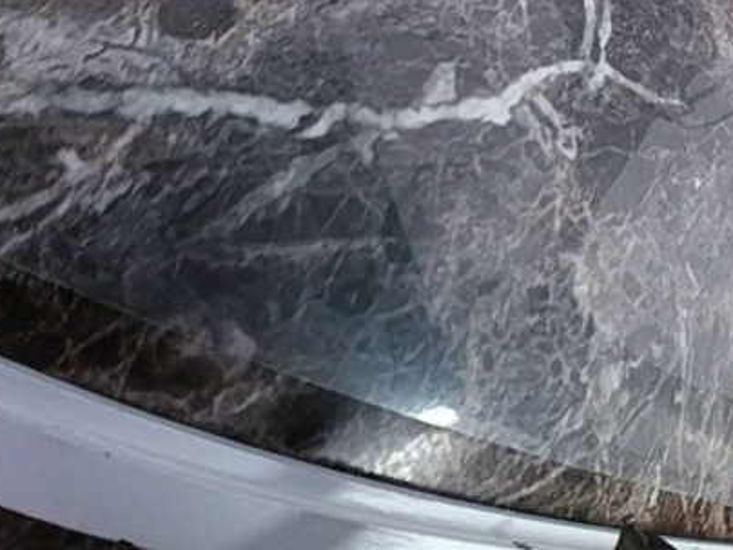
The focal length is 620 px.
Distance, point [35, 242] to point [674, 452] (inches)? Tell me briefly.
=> roughly 7.7 in
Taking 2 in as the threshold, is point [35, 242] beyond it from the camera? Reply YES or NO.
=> YES.
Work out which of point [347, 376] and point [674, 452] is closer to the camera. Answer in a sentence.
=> Pretty sure it's point [347, 376].
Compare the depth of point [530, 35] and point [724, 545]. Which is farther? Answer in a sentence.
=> The more distant is point [724, 545].
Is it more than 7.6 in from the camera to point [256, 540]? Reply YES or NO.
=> NO.
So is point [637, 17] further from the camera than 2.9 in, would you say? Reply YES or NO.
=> YES.
